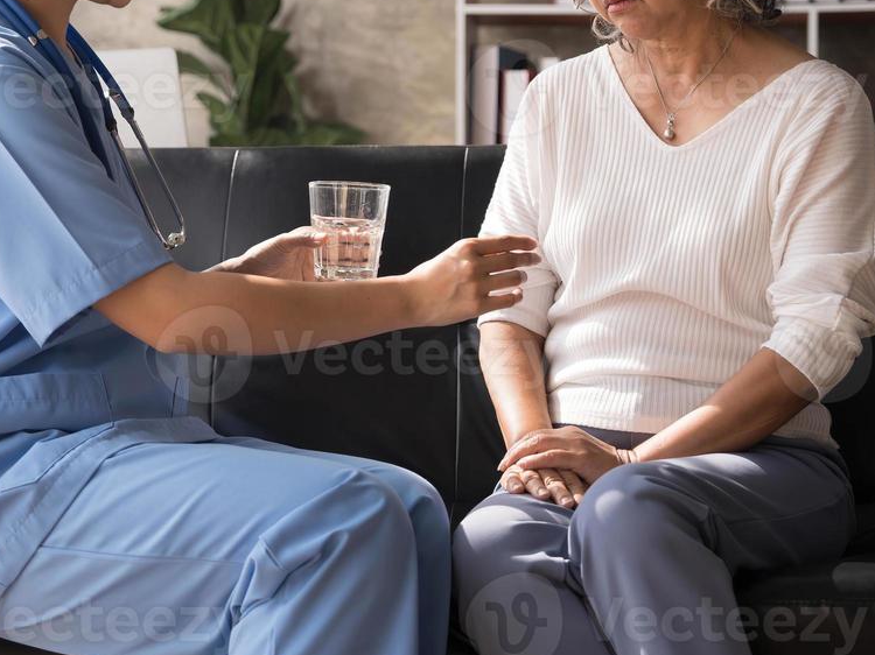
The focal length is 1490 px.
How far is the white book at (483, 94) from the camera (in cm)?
383.2
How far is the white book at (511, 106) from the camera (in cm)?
378.1
